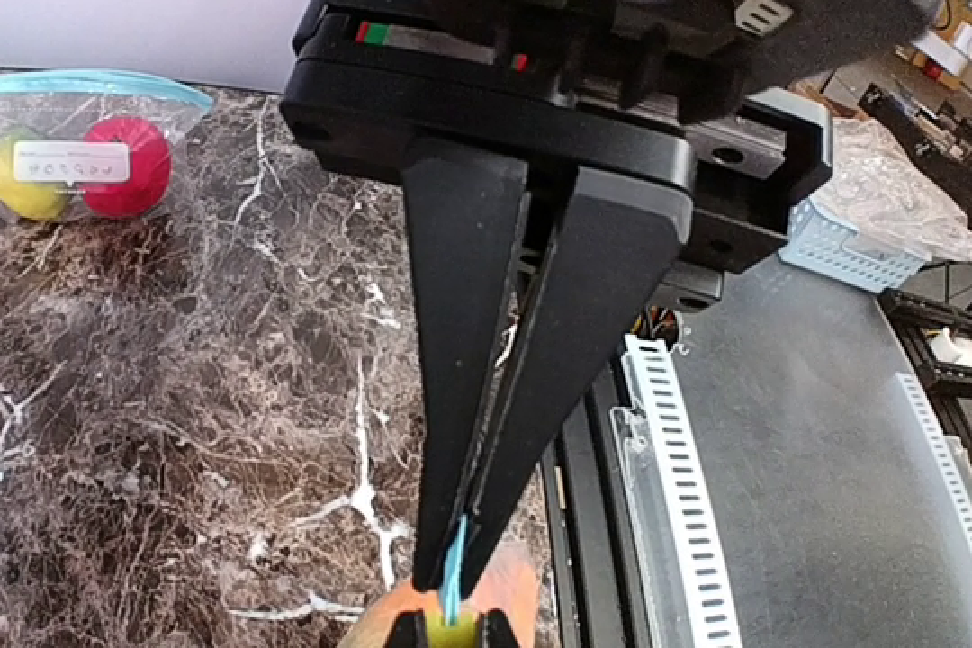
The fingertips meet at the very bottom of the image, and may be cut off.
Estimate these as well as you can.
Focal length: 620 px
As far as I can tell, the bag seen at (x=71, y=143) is 0.361 metres from the camera.
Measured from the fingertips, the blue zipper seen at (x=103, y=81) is 0.401 metres away.
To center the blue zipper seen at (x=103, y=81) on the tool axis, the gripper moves 0.228 metres to the left and 0.082 metres up.
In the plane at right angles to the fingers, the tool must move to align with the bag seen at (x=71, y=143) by 0.256 metres to the left and 0.044 metres up.
